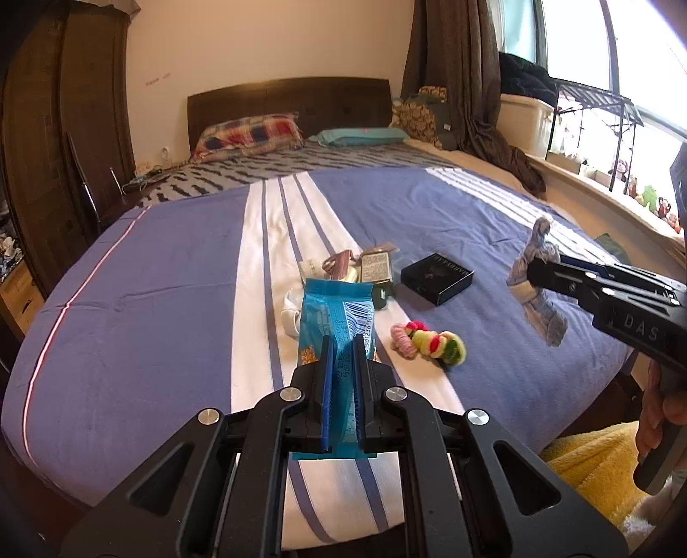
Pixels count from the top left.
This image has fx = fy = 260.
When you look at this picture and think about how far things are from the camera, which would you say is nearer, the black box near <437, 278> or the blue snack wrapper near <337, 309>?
the blue snack wrapper

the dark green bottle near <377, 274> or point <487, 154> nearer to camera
the dark green bottle near <377, 274>

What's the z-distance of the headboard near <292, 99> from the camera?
149.6 centimetres

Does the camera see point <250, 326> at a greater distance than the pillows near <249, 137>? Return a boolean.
false

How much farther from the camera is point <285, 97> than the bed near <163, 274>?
109.5 centimetres

